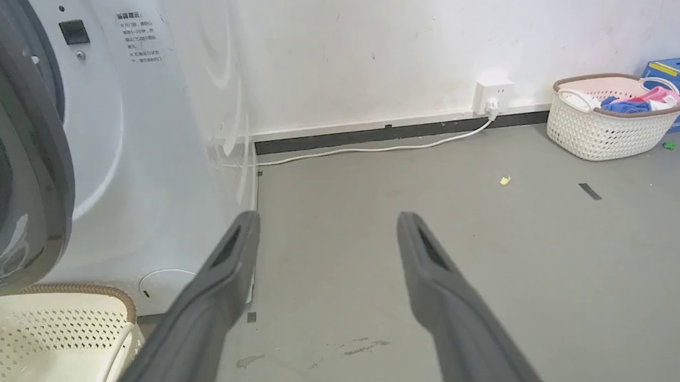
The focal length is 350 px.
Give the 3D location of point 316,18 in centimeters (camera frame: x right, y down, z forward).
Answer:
(-5.6, -41.1, 83.4)

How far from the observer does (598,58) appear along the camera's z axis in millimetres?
1023

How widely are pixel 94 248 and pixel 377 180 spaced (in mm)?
647

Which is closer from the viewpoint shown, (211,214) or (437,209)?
(211,214)

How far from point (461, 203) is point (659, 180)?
0.515 m

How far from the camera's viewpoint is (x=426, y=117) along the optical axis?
1032 millimetres

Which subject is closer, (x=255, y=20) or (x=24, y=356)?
(x=24, y=356)

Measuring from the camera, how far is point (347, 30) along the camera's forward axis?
862 mm

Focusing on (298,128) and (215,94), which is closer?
(215,94)

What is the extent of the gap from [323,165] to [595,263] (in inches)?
25.81

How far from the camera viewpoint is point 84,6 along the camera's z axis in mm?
310

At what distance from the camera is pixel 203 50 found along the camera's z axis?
0.449m

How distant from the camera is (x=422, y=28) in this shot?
893 millimetres

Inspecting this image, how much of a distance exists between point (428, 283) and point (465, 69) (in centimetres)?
102.4

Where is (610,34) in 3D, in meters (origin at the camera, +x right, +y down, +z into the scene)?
(0.744, -0.432, 0.983)

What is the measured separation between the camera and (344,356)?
55.5 centimetres

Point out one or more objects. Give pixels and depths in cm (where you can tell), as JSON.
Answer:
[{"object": "white cord", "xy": [364, 150]}, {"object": "washer", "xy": [151, 163], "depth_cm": 40.0}, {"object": "socket", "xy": [491, 94], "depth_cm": 101.3}]

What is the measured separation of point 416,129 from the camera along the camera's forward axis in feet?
3.420
